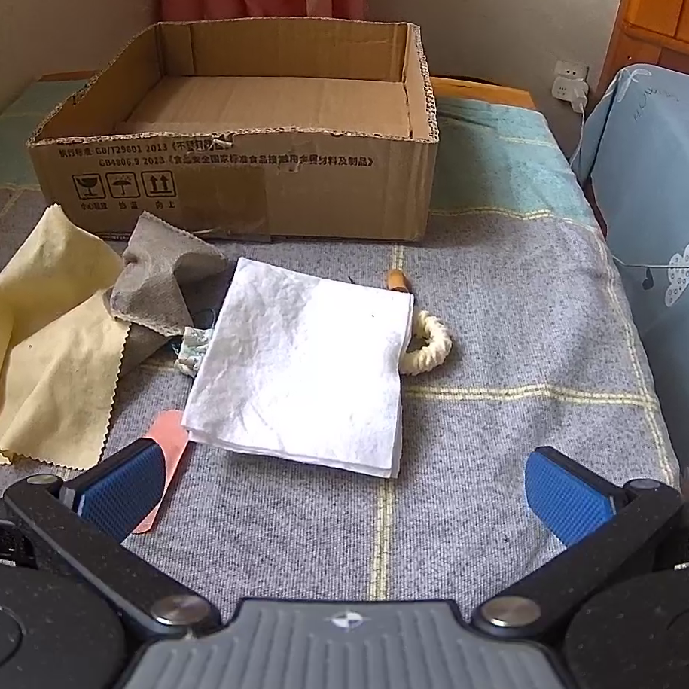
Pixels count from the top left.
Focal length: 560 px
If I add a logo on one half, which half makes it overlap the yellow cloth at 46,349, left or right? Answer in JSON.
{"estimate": "left"}
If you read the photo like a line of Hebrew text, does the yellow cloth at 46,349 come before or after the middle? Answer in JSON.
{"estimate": "after"}
